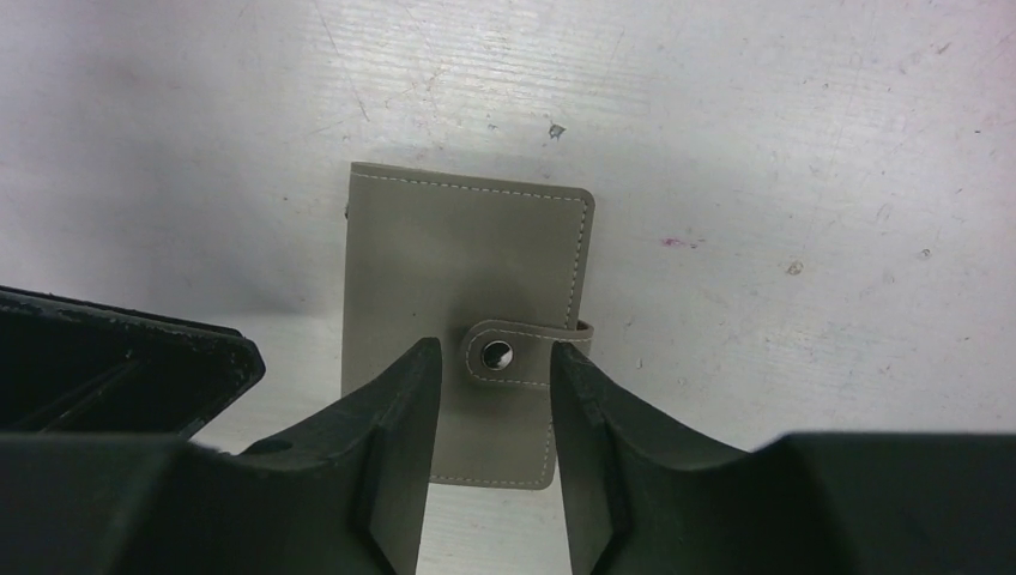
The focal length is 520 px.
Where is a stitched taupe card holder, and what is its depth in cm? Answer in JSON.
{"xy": [467, 246], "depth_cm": 15.9}
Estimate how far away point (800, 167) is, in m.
0.168
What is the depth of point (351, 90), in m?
0.166
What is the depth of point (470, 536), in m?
0.212
